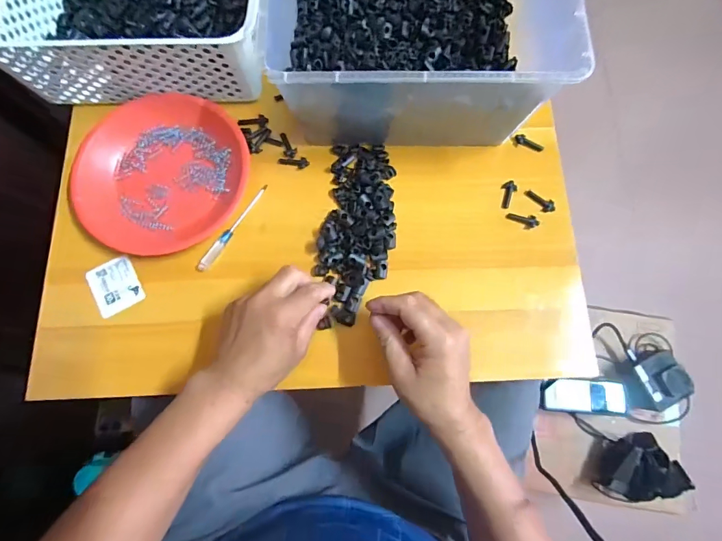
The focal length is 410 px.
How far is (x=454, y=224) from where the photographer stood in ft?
1.56

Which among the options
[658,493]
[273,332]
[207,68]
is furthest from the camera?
[658,493]

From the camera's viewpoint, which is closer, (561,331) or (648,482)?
(561,331)

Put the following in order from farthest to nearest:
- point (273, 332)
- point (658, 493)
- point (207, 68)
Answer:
point (658, 493), point (207, 68), point (273, 332)

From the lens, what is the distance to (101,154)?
0.47 meters

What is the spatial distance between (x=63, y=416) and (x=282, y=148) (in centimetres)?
54.3

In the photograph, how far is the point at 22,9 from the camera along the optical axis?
48.3cm

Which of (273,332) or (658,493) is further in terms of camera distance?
(658,493)

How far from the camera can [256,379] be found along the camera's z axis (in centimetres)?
35.8

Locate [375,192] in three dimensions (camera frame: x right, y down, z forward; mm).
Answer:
(17, -89, 462)

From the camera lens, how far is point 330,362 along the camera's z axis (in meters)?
0.43

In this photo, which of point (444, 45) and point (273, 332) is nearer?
point (273, 332)

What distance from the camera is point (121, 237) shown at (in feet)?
1.47

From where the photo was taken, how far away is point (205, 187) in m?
0.47

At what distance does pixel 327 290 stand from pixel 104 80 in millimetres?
354

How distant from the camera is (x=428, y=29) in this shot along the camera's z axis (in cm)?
48.4

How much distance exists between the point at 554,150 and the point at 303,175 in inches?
11.92

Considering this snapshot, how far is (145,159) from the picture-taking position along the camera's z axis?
1.585 ft

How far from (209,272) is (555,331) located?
1.292 feet

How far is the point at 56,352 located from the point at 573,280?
0.56 metres

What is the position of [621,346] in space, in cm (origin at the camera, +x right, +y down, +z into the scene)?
(43.4, 12.7, 67.6)

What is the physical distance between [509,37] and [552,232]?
0.813 ft

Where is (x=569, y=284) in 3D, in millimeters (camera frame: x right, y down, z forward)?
(230, 15, 447)
